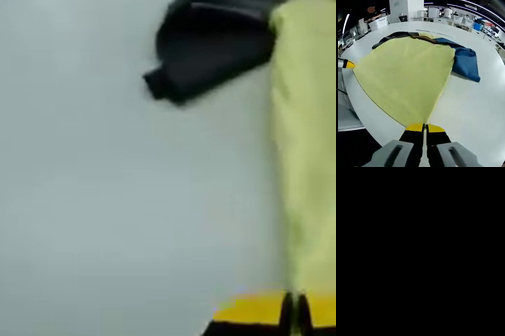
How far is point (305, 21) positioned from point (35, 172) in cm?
25.8

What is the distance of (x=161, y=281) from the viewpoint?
0.14 meters

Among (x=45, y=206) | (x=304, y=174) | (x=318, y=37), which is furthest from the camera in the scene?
(x=318, y=37)

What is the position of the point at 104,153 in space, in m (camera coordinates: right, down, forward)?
(-0.044, -0.010, 0.201)

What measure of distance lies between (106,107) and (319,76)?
0.527 feet

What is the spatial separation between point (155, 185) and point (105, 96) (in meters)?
0.10

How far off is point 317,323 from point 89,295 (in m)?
0.12

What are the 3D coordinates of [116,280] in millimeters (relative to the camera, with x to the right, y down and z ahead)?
(-31, 57, 151)

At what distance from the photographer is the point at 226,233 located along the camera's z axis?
0.15 metres

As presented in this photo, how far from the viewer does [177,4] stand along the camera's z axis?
0.850ft

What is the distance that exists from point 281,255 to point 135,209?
8.4cm

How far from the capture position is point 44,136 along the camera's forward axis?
0.23m

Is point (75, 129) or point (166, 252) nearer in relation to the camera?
point (166, 252)

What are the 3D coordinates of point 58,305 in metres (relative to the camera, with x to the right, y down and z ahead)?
(-0.070, 0.074, 0.153)

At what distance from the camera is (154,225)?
162 millimetres

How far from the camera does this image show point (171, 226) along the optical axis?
159mm

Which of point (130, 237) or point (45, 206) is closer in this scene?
point (130, 237)

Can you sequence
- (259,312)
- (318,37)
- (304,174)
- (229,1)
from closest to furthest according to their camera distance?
(259,312) < (304,174) < (318,37) < (229,1)

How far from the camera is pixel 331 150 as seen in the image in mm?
152

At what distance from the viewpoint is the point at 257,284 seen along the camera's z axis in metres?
0.13

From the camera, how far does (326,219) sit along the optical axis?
0.13 meters

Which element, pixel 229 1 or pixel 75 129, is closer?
pixel 75 129

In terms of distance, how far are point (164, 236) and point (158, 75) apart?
0.12m
